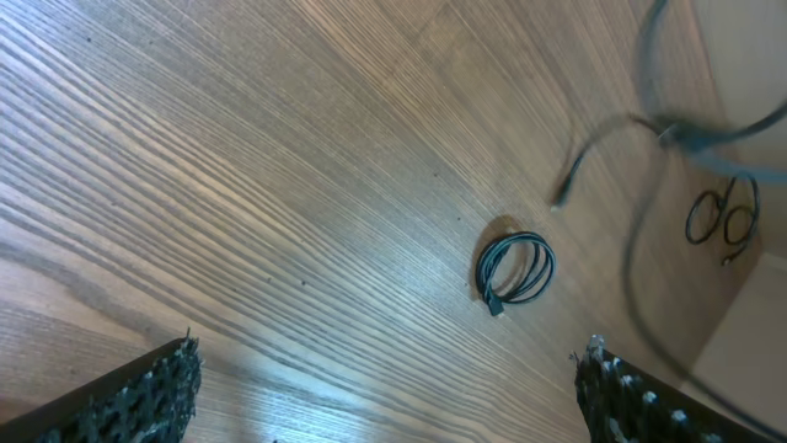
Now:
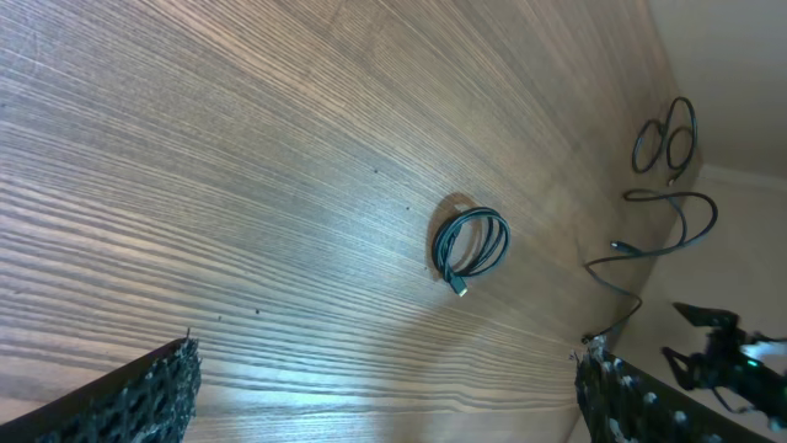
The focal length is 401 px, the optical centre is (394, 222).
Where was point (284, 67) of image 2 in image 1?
[374, 60]
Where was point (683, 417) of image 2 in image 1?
on the gripper
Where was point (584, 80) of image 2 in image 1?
[643, 135]
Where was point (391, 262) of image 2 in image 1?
[434, 269]
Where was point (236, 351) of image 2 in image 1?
[276, 318]
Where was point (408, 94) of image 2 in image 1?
[476, 109]
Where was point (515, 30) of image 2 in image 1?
[582, 73]
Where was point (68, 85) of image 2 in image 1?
[201, 37]
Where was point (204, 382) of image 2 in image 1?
[241, 340]
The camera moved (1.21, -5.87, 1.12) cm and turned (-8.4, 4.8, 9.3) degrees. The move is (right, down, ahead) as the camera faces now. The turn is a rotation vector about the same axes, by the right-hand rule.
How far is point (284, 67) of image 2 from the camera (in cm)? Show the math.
In image 1: (374, 60)
Lens distortion: small
Without the rotation = (374, 60) rotated by (8.4, -4.8, -9.3) degrees = (304, -6)
Disparity in y = -6 - 67 = -73 px
Pixels from centre = -6 - 222 = -228 px
Depth = (focal length * move down - pixels from centre * move ahead) / disparity = (401 * (-5.87) - (-228) * 1.12) / (-73) = (-2353.87 - (-255.36)) / (-73) = -2098.51 / (-73) = 28.7 cm
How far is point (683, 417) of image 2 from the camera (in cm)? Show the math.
In image 1: it moves with the camera, so can't triangulate
Depth by eye ~ 6.3 cm
